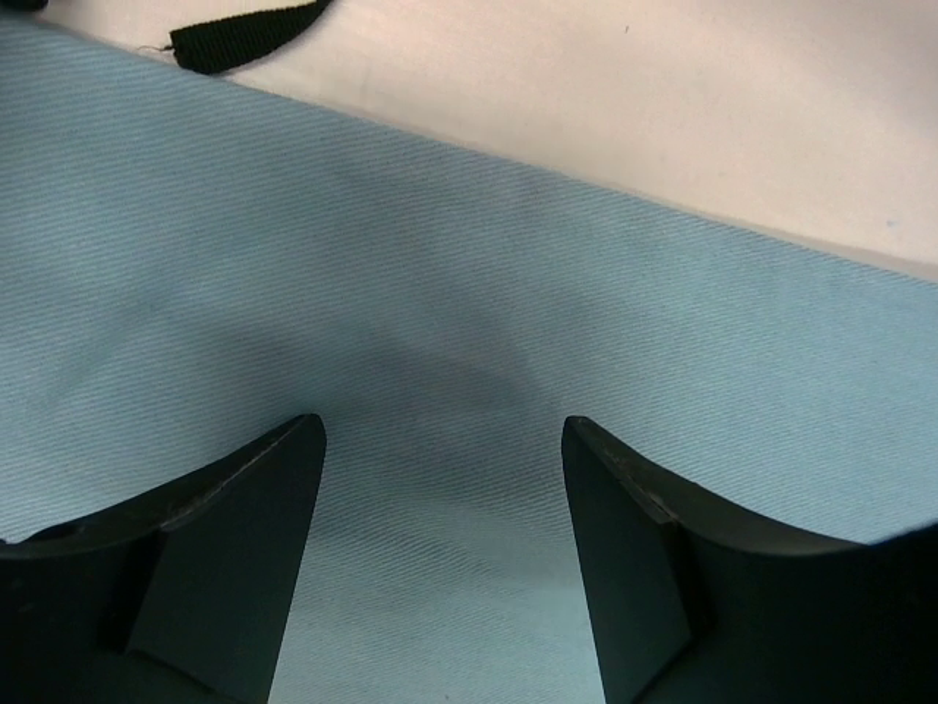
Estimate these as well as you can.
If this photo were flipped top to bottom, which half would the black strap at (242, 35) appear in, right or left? Left.
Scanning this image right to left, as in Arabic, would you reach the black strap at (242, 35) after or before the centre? After.
